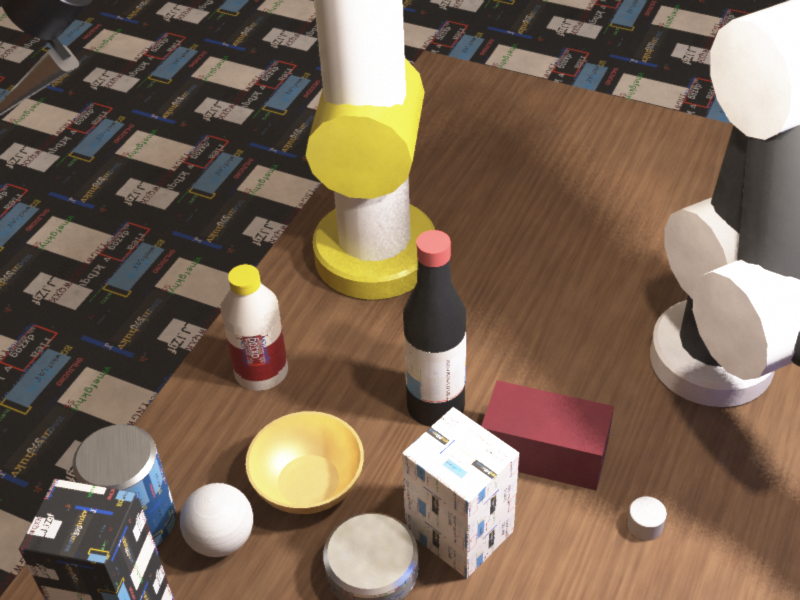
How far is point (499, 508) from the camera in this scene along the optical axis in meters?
1.013

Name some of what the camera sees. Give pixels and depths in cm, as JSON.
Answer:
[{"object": "bottle", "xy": [253, 330], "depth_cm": 113.4}, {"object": "box", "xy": [460, 491], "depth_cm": 95.6}]

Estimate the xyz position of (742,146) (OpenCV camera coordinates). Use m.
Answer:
(0.290, -0.130, 0.968)

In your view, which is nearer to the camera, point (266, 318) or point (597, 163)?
point (266, 318)

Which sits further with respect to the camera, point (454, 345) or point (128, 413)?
point (128, 413)

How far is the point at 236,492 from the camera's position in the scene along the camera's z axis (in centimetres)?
104.6

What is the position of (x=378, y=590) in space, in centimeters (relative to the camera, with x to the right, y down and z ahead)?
(-1.9, 25.4, 99.7)

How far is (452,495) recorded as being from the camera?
963 mm

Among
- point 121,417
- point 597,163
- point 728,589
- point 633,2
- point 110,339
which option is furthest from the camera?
point 633,2

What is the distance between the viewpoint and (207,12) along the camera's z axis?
125.85 inches

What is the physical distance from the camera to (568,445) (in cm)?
106.9

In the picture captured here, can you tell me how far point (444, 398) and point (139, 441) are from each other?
29.8 centimetres

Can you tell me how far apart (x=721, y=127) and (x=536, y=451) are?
0.611 meters

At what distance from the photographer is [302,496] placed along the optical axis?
3.616 ft

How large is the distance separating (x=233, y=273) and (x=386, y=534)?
29.5 centimetres

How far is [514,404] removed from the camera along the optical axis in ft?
3.623

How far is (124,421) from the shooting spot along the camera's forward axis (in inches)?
86.74

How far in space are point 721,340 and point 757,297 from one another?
7.0cm
